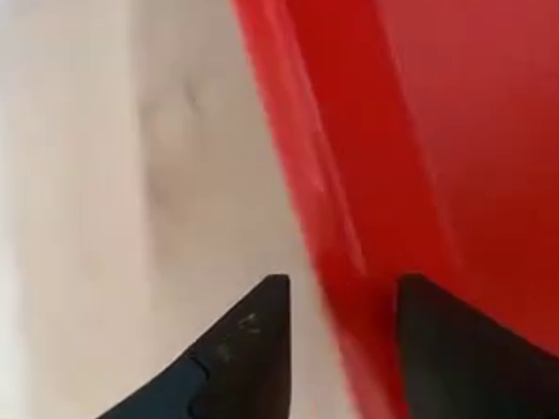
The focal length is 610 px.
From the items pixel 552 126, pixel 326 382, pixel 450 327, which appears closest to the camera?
pixel 450 327

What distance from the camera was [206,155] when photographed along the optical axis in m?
0.14

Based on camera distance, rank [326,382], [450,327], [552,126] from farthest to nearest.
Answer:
[326,382] > [552,126] > [450,327]

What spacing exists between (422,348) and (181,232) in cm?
7.4

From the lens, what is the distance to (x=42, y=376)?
0.571 feet

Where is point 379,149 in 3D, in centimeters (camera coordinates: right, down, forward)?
(1.9, -1.2, 11.6)

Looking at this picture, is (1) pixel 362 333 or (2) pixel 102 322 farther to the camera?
(2) pixel 102 322

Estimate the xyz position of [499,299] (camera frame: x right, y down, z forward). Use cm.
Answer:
(4.2, 1.7, 11.4)

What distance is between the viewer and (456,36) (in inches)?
4.44

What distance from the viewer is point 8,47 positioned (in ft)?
0.53

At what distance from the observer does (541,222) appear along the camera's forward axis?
11.0cm

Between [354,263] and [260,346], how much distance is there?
0.128 feet

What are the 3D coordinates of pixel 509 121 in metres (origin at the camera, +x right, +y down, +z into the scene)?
(0.042, -0.016, 0.111)

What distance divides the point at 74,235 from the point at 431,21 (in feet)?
0.34

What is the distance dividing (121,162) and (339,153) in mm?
63

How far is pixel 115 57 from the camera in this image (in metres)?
0.15

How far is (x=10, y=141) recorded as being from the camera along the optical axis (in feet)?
0.55

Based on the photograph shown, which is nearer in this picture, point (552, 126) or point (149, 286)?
point (552, 126)

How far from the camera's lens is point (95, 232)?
0.16 m

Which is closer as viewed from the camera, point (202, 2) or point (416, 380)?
point (416, 380)

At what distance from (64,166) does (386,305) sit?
0.308ft

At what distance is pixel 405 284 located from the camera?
0.10 m

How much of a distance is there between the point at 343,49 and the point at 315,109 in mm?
14
